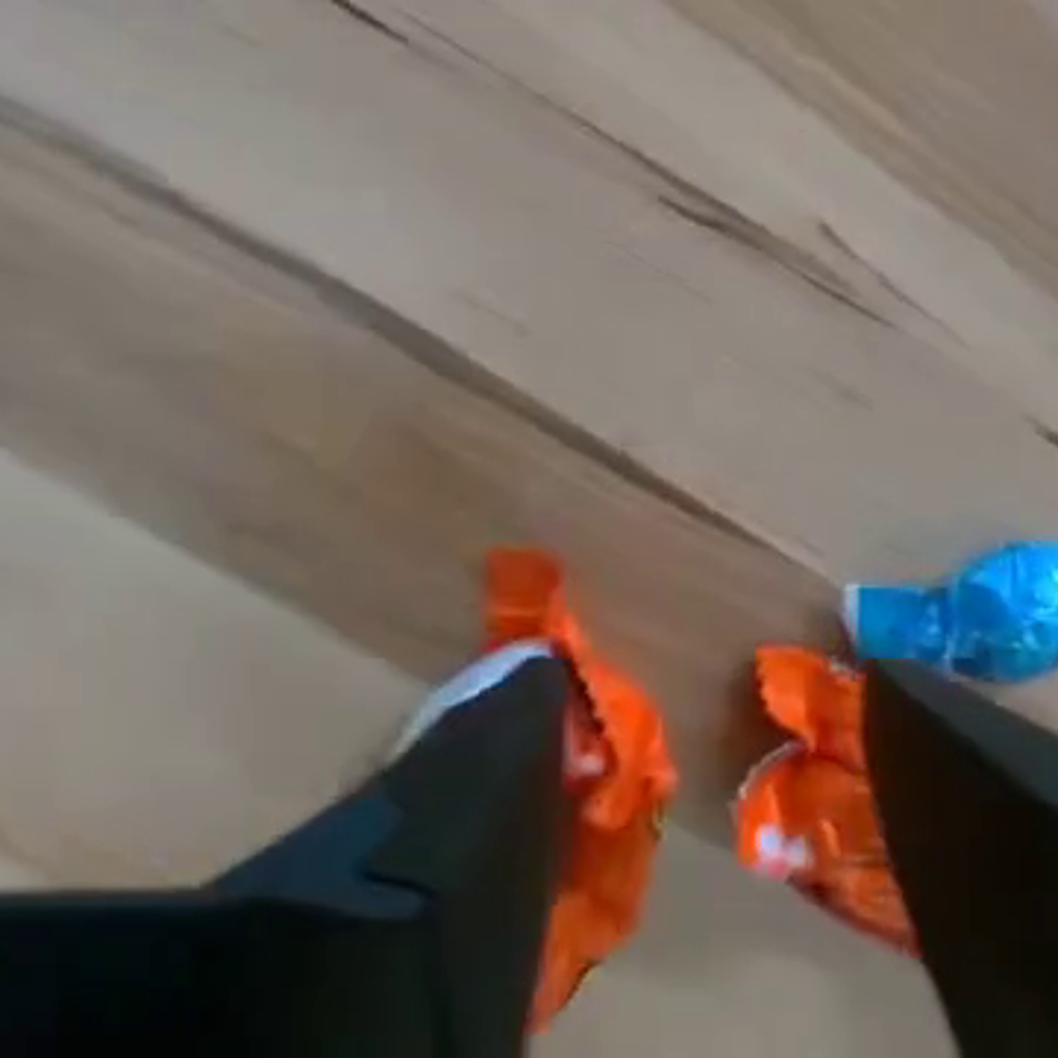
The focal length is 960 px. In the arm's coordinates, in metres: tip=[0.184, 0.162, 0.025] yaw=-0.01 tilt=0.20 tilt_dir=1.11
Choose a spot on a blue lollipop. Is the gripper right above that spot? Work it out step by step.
Blue lollipop: pixel (994, 612)
Spot straight below the gripper: (687, 607)
Error right in the image ≈ 0.043 m
Error up in the image ≈ 0.001 m
Image right, in the arm's axes = (cos(yaw), sin(yaw)) = (cos(-0.01), sin(-0.01)) = (1.000, -0.010)
Image up, in the arm's axes = (-sin(yaw), cos(yaw)) = (0.010, 1.000)
Move = error right * image right + error up * image up = 0.043 * (1.000, -0.010) + 0.001 * (0.010, 1.000) = (0.043, 0.001) m
Goal = tip + move = (0.184, 0.162) + (0.043, 0.001) = (0.227, 0.163) m
Distance to move = sqrt(0.043^2 + 0.001^2) = 0.043 m
Lined up (within 0.02 m)? 0.043 >= 0.02, so no
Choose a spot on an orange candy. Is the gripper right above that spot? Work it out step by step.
Orange candy: pixel (598, 771)
Spot straight below the gripper: (687, 607)
Error right in the image ≈ -0.015 m
Error up in the image ≈ -0.013 m
Image right, in the arm's axes = (cos(yaw), sin(yaw)) = (cos(-0.01), sin(-0.01)) = (1.000, -0.010)
Image up, in the arm's axes = (-sin(yaw), cos(yaw)) = (0.010, 1.000)
Move = error right * image right + error up * image up = -0.015 * (1.000, -0.010) + (-0.013) * (0.010, 1.000) = (-0.015, -0.013) m
Goal = tip + move = (0.184, 0.162) + (-0.015, -0.013) = (0.169, 0.149) m
Distance to move = sqrt((-0.015)^2 + (-0.013)^2) = 0.01985 m
Lined up (within 0.02 m)? 0.01985 < 0.02, so yes
